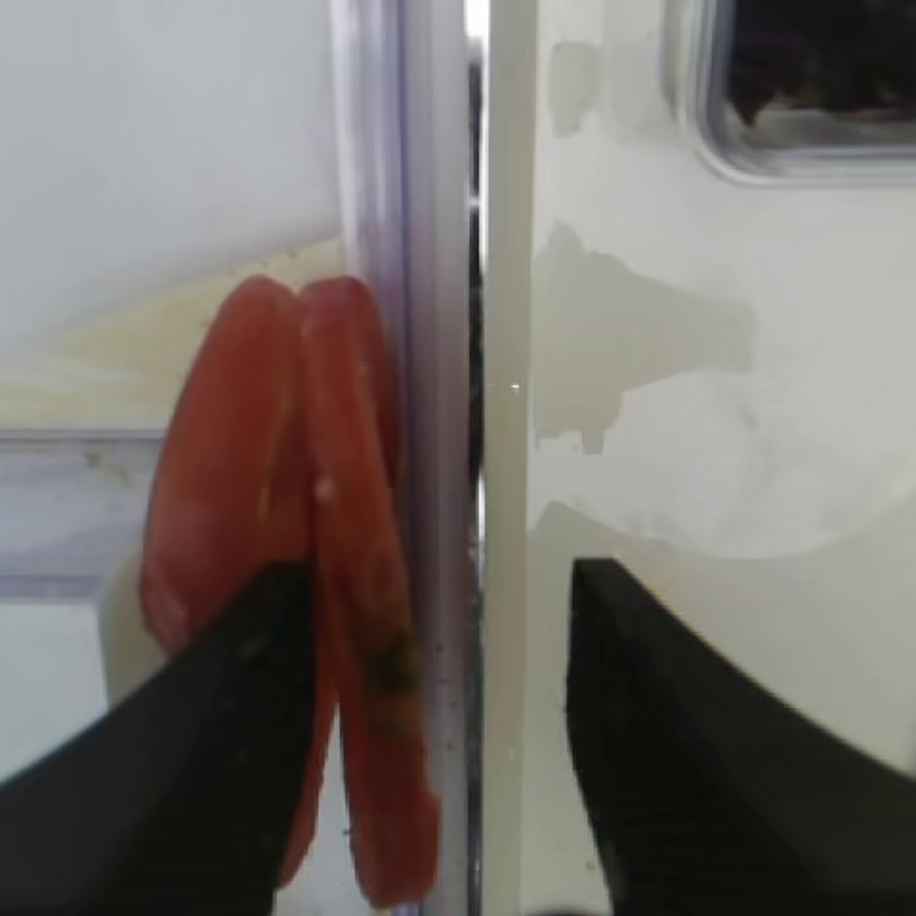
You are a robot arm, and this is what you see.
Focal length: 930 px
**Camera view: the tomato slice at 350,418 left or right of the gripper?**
left

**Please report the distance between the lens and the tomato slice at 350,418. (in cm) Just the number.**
11.3

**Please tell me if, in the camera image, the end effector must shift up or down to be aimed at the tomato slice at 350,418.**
up

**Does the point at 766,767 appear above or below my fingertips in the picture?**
below

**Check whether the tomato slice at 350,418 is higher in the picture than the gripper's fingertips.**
yes

